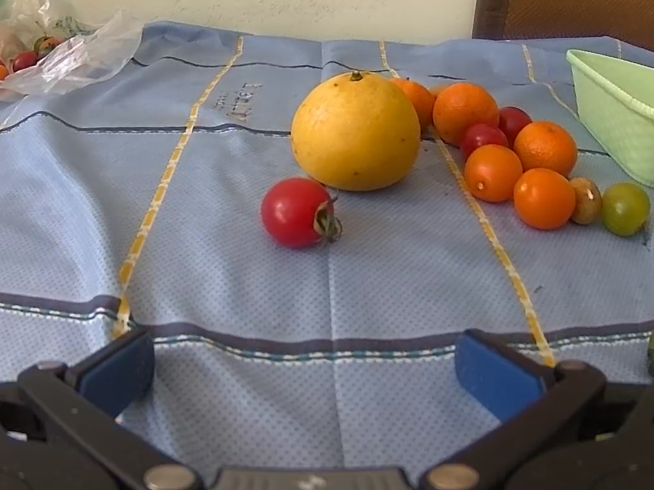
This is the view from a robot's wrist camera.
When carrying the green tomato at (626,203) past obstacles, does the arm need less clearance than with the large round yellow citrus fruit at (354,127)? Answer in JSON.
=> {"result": "yes"}
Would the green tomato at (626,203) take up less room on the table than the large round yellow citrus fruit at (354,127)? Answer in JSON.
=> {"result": "yes"}
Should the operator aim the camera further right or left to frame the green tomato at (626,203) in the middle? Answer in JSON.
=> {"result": "right"}
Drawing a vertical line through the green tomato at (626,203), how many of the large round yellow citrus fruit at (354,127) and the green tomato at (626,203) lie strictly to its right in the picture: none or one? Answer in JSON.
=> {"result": "none"}
